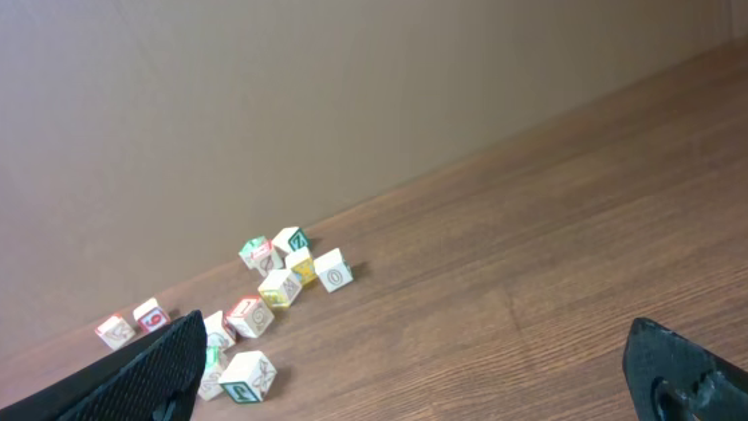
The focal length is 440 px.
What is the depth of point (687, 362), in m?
0.074
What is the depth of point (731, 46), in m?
0.588
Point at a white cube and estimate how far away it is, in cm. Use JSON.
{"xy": [248, 376], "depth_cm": 35.7}
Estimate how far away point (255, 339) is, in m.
0.447
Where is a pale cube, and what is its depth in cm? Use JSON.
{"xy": [331, 267], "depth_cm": 46.2}
